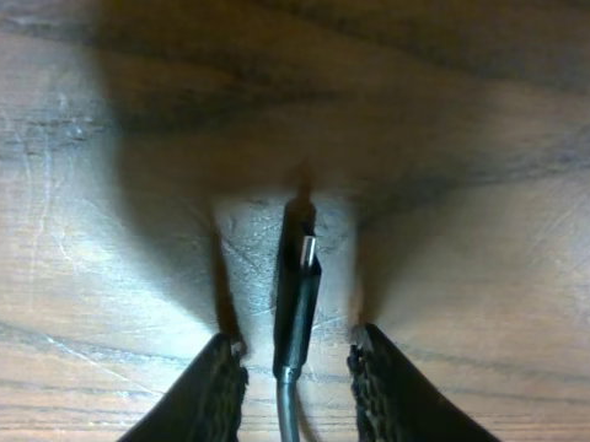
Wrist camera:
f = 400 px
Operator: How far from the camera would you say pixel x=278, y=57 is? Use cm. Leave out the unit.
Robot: 6.1
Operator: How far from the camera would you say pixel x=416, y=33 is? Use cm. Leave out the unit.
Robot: 6.1
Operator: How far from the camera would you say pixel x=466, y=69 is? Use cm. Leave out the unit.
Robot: 6.5
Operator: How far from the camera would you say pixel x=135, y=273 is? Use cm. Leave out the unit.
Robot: 8.2
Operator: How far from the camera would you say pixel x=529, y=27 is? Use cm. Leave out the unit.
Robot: 6.2
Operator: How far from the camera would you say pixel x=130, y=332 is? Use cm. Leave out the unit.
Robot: 9.2
